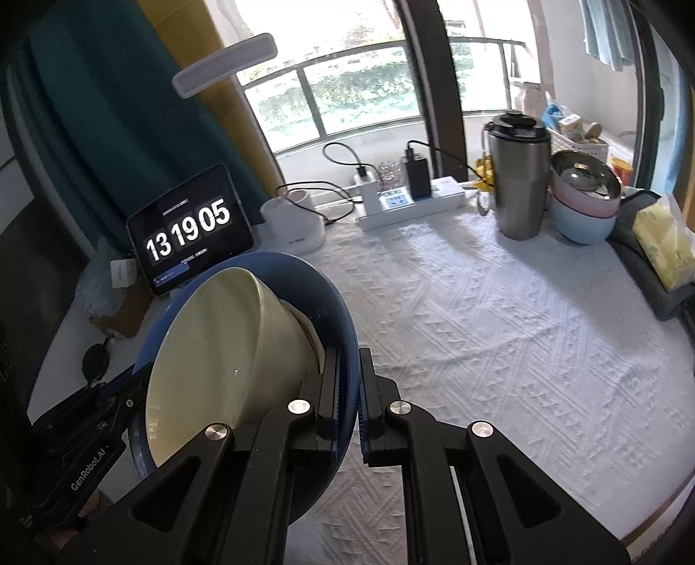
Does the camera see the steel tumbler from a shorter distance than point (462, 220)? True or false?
True

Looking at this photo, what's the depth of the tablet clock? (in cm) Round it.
43 cm

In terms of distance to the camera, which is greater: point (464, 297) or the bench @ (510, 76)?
Not in frame

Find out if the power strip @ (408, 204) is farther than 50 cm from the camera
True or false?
False

